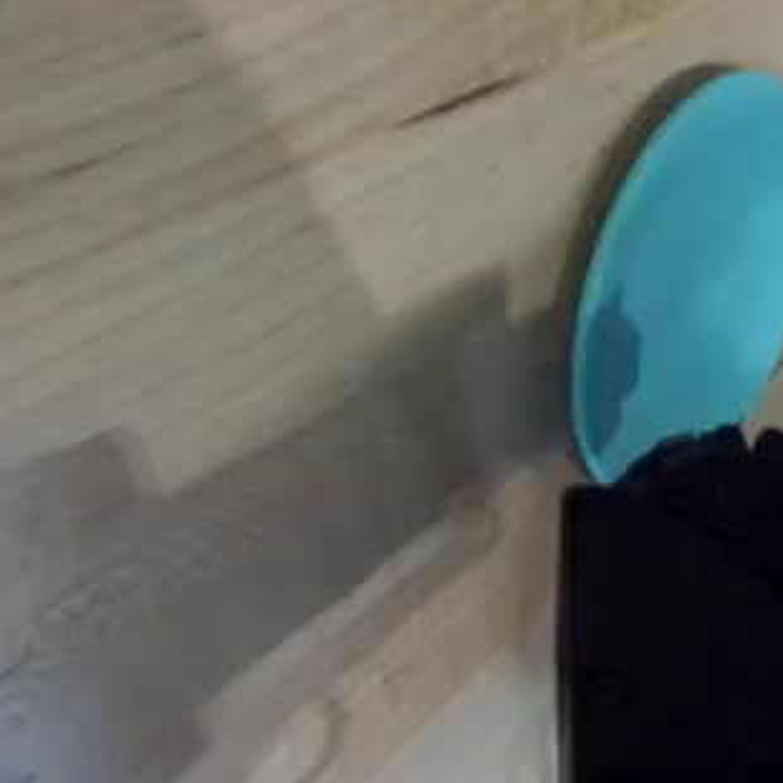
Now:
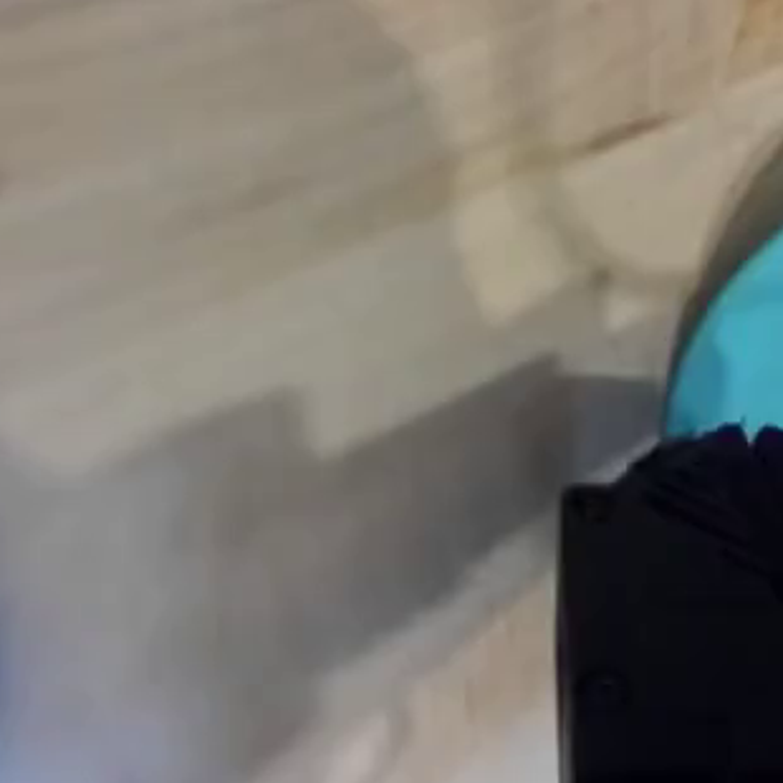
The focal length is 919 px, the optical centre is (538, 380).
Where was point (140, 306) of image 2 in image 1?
out of view
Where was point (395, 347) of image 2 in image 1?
[247, 321]
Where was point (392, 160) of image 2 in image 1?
[212, 131]
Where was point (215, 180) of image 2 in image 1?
[13, 158]
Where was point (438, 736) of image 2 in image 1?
[363, 717]
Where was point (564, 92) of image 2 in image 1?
[397, 56]
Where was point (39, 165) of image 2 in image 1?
out of view
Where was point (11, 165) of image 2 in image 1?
out of view
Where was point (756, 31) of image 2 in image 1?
out of view
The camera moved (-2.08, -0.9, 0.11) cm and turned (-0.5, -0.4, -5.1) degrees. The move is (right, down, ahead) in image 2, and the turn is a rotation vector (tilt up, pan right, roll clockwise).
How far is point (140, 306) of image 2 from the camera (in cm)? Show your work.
In image 1: out of view, so can't triangulate
Depth ≈ 10.7 cm
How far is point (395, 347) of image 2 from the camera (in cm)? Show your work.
In image 1: (247, 321)
Lens distortion: small
With the camera's turn undone = (247, 321) rotated by (0.5, 0.4, 5.1) degrees = (261, 288)
Parallax in x = 261 − 395 = -134 px
Pixels from centre = 261 − 538 = -277 px
Depth = (focal length × move right − pixels from centre × move ahead) / parallax = (919 × (-2.08) − (-277) × 0.11) / (-134) = (-1911.52 − (-30.47)) / (-134) = -1881.05 / (-134) = 14.0 cm
